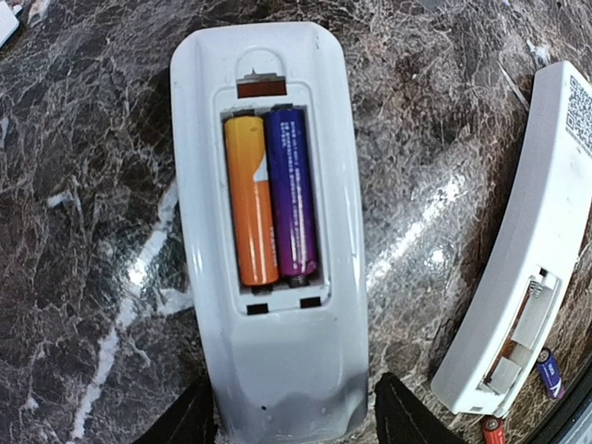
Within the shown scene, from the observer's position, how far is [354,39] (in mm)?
95

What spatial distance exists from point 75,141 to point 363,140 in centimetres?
9.6

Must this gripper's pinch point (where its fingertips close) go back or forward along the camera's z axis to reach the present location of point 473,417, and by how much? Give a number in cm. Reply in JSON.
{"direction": "forward", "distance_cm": 2.2}

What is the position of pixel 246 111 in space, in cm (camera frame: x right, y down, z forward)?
(-1.0, -2.8, 7.6)

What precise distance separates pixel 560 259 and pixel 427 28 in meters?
0.101

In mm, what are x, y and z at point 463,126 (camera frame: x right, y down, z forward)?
(65, -36, 101)

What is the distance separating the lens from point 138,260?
93 millimetres

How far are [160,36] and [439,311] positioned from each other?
139 millimetres

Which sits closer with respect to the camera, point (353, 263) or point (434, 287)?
point (353, 263)

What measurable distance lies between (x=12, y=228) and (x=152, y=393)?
81mm

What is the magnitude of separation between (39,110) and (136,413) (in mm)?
119

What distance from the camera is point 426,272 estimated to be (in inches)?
4.10

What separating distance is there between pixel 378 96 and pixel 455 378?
10.3cm

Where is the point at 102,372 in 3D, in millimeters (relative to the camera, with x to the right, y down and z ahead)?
(-69, 55, 95)

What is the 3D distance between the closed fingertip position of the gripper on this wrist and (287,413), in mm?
12

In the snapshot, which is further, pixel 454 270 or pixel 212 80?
pixel 454 270

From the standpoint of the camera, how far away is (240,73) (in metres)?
0.074

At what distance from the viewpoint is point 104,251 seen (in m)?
0.092

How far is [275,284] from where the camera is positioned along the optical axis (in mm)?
81

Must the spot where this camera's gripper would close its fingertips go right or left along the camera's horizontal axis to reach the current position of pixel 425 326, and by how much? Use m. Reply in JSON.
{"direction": "right", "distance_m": 0.048}

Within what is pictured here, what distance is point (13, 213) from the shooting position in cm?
8.6

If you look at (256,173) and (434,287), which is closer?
(256,173)

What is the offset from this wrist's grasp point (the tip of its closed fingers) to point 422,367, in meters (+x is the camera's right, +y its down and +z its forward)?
(0.050, 0.002, 0.015)

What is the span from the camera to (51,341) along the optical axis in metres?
0.092

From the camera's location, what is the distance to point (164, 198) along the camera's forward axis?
0.093 metres
